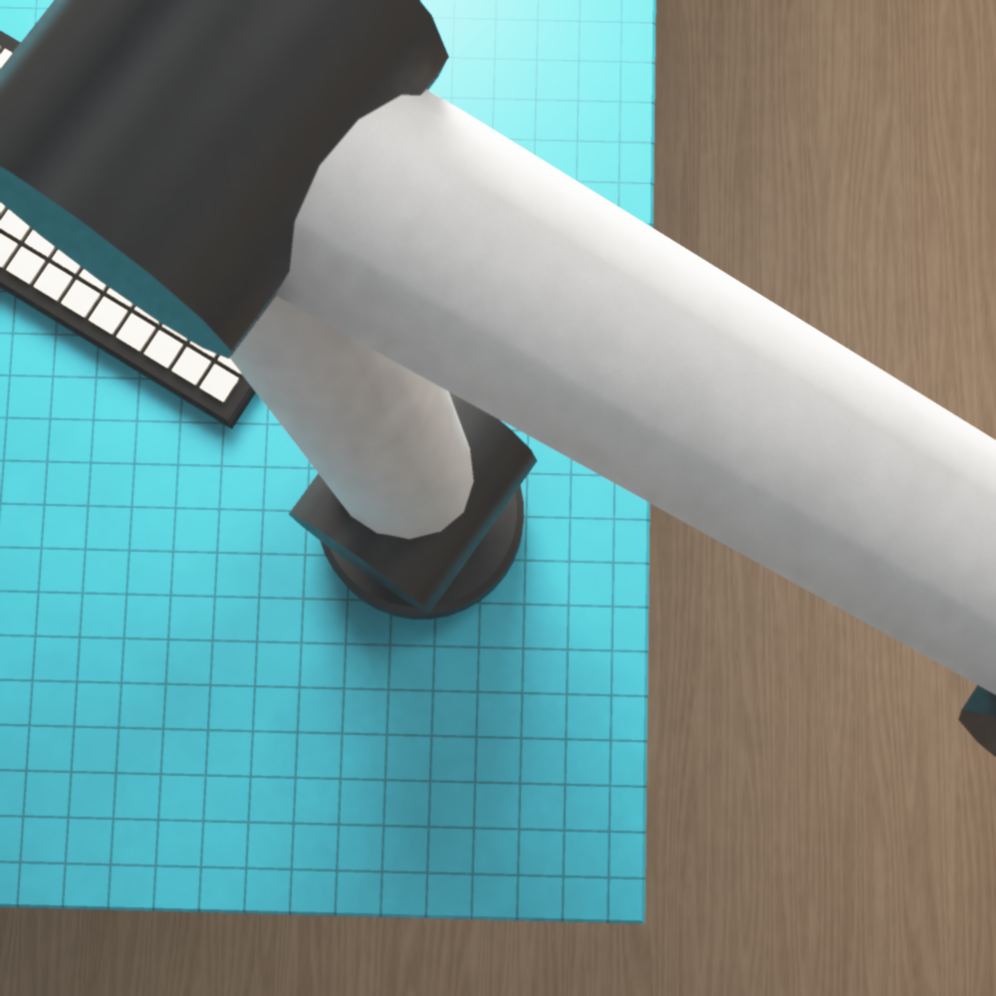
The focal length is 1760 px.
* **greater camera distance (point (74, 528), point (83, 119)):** point (74, 528)
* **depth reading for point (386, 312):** 17.8 in
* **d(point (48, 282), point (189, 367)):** 3.8 in
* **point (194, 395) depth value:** 39.5 in
